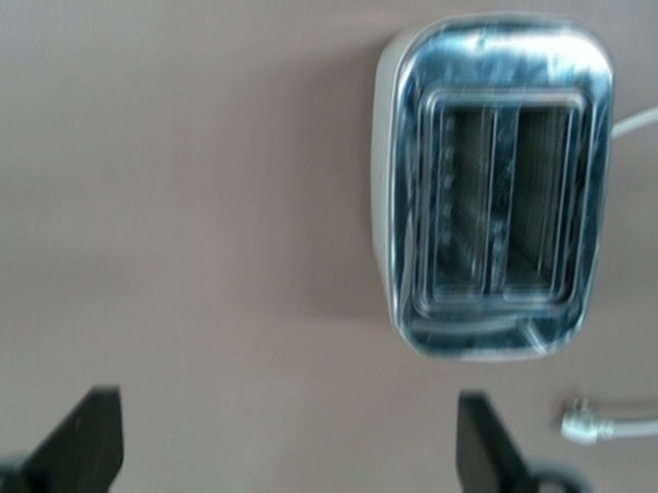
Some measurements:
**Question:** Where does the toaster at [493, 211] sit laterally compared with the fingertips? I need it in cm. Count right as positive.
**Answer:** 12.9

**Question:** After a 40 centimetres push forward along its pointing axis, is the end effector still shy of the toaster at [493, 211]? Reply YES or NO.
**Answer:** NO

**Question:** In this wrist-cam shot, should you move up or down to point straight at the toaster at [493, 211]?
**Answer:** up

